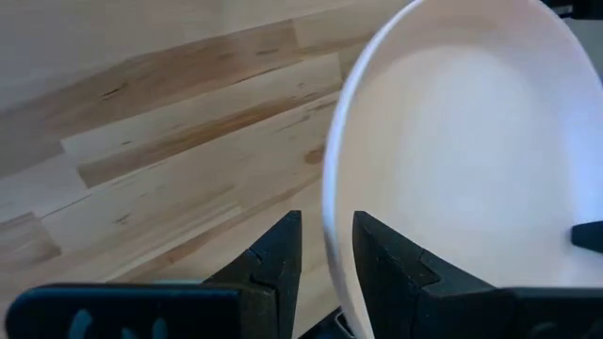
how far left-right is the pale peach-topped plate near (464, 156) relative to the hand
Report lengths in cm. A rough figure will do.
Something like 8 cm to the right.

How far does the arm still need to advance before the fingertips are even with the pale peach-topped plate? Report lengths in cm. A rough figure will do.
6 cm from the fingertips.

